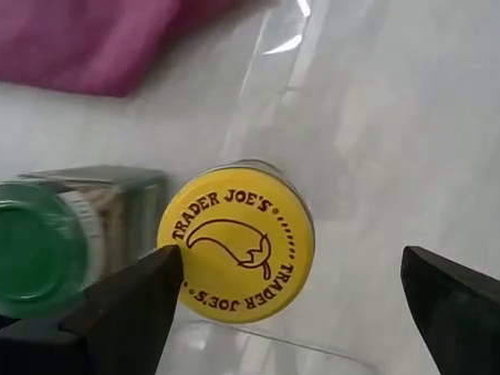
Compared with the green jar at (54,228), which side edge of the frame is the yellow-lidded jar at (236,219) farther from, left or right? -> Left.
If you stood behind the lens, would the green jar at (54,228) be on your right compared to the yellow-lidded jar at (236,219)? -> No.
